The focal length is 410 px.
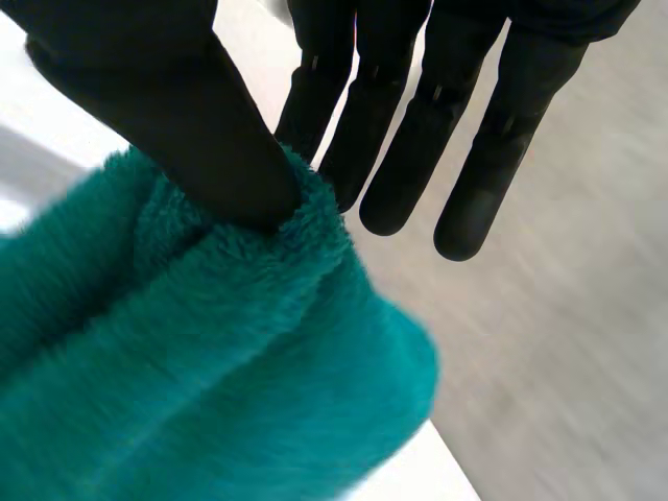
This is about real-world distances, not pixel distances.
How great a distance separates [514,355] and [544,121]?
1.297ft

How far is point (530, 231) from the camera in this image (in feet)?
2.129

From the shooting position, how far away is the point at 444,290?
0.695 meters

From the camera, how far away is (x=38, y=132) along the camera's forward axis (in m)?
0.369

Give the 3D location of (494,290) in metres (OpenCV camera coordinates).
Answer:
(0.259, 0.069, 0.650)

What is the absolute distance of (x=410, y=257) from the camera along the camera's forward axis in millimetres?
750

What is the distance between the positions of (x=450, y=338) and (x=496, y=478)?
0.202 m

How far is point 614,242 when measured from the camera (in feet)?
1.904

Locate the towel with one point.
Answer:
(210,365)

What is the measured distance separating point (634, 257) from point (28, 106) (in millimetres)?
741

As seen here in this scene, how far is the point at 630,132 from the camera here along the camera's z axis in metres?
0.616

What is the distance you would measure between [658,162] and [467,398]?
0.439 meters

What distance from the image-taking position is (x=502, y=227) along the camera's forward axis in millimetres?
676

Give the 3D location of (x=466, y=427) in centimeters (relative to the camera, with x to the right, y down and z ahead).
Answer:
(20.1, 26.7, 60.6)

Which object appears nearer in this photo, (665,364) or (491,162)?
(491,162)

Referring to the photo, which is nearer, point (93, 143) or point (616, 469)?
point (93, 143)

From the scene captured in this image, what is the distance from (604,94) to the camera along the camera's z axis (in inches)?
25.76

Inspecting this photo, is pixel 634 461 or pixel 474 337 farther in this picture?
pixel 474 337
